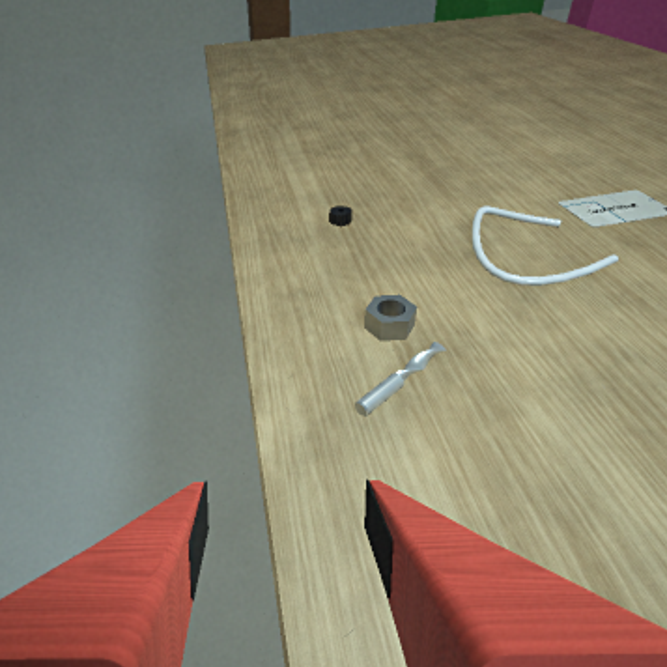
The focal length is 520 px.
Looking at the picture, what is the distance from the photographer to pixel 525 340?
0.382 metres

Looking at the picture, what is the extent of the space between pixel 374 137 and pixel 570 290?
0.377 metres

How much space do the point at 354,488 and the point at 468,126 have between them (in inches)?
23.44

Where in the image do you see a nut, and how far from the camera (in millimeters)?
(389, 324), 370 millimeters

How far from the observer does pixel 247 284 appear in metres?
0.434

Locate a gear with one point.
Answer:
(340,215)

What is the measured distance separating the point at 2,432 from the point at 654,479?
1.194 m

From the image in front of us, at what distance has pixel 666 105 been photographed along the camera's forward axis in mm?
774

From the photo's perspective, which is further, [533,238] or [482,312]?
[533,238]

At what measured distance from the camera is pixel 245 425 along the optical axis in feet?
3.618

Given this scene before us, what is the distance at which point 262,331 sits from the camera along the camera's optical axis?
386 millimetres

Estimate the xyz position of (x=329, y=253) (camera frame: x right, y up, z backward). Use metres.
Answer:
(-0.006, 0.072, -0.475)

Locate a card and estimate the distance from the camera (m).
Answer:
(615, 208), 0.537 m

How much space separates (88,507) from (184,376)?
0.382m

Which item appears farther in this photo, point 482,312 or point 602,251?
point 602,251

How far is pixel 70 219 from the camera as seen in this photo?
6.112 ft

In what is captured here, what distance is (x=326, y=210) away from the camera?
0.542 metres

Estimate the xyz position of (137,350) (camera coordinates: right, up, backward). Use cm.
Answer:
(-50.9, -4.3, -128.8)

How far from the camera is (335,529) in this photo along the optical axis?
0.261m
